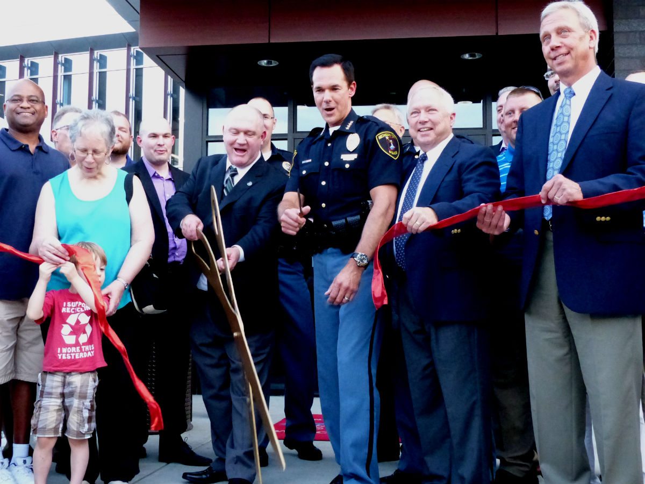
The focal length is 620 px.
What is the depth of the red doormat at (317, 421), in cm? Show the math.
Endpoints: (274, 428), (326, 428)
Real size ≈ 33.2 cm
Apparent size = 326 − 274 = 52 px
Depth = focal length × real size ÷ apparent size = 620 × 33.2 ÷ 52 = 395.8 cm
